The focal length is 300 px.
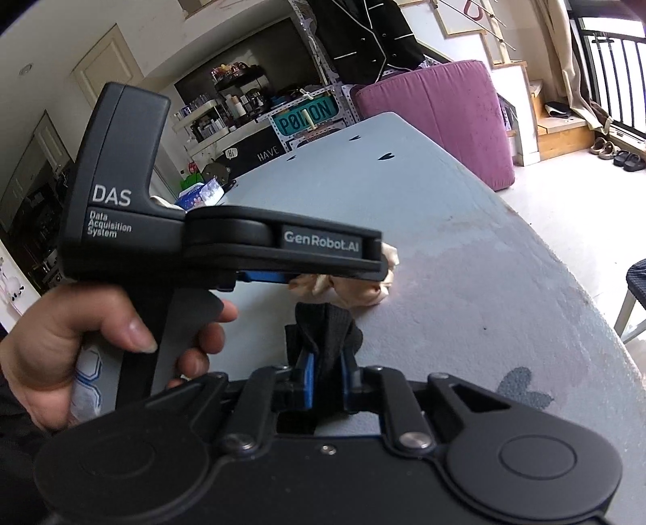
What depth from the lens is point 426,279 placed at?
208mm

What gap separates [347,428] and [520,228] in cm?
19.3

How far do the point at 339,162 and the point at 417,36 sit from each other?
134.2 centimetres

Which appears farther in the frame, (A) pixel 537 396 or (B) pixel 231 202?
(B) pixel 231 202

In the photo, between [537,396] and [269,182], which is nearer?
[537,396]

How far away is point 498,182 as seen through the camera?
57.47 inches

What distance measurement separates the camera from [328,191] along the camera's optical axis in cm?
41.3

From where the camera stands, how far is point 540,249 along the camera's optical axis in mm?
177

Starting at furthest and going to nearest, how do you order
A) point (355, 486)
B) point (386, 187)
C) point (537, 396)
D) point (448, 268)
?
point (386, 187), point (448, 268), point (537, 396), point (355, 486)

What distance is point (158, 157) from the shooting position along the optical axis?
193.2 cm

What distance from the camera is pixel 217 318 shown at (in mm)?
153

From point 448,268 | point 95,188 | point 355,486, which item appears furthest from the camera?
point 448,268

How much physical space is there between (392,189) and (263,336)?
8.77 inches

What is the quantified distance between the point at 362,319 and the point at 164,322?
129mm

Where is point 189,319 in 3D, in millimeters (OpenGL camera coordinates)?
(-70, -20, -138)

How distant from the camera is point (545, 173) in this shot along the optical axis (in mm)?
1437

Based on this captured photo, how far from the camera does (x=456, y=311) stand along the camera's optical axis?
175 millimetres

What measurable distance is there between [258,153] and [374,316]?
1744 millimetres

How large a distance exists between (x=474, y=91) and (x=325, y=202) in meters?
1.379

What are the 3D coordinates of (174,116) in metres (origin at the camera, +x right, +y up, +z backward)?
(-1.198, 1.273, -1.851)

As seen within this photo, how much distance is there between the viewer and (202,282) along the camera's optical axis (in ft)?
0.435

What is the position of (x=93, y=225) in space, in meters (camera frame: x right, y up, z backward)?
(-0.084, 0.020, -0.082)

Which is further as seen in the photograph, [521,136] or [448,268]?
[521,136]
